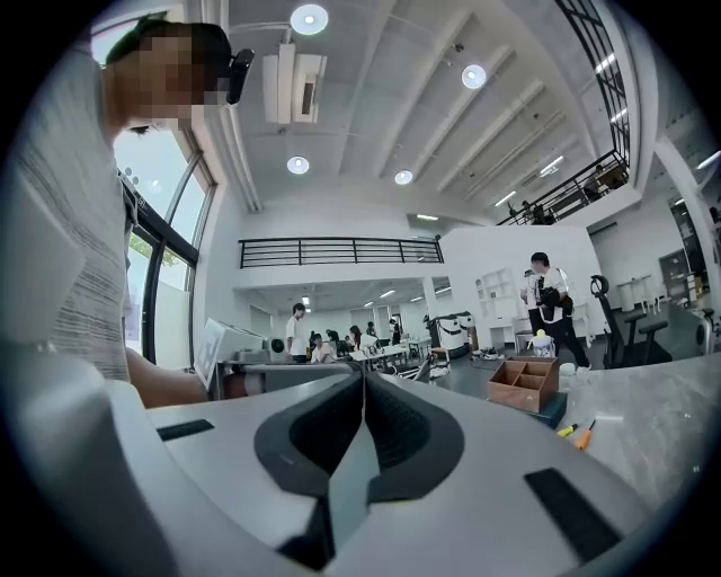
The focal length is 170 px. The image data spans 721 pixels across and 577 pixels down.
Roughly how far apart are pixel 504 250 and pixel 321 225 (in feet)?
15.421

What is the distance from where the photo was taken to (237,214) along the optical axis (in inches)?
134.55

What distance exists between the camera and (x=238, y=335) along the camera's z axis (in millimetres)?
155

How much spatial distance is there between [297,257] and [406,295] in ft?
12.275

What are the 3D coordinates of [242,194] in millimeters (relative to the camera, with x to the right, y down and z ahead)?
(-3114, -2471, 3452)

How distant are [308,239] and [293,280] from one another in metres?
1.143

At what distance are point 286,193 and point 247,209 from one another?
120.2 cm

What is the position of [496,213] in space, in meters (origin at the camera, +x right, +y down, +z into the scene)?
(4.896, -2.886, 5.075)

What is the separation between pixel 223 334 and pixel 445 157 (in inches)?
252.89

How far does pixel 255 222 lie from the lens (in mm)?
3926

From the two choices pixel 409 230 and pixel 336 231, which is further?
pixel 409 230

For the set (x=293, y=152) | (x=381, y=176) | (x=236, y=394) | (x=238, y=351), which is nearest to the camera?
(x=236, y=394)

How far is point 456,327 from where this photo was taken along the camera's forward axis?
12.423 ft

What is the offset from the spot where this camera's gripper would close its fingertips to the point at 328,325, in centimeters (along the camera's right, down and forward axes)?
(-126.8, 115.1, 573.5)

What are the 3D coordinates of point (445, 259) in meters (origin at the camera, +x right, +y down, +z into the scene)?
(2.580, -0.997, 5.079)

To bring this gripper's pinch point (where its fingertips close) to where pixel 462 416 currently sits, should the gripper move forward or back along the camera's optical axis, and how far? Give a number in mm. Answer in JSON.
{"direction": "back", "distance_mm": 55}

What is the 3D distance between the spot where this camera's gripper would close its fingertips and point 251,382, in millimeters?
100

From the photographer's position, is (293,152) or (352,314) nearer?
(293,152)

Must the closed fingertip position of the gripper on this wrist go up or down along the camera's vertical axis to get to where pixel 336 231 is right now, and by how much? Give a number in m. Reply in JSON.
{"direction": "up", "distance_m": 1.684}

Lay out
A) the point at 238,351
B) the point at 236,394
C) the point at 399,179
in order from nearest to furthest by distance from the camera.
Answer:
the point at 236,394 → the point at 238,351 → the point at 399,179

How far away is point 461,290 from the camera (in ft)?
14.827

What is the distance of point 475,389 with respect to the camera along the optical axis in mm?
1906

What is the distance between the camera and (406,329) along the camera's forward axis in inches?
220.69

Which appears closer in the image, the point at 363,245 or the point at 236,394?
the point at 236,394

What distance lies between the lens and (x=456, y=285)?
15.286 ft

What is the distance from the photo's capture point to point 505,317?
3.305 metres

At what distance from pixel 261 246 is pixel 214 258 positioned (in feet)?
4.564
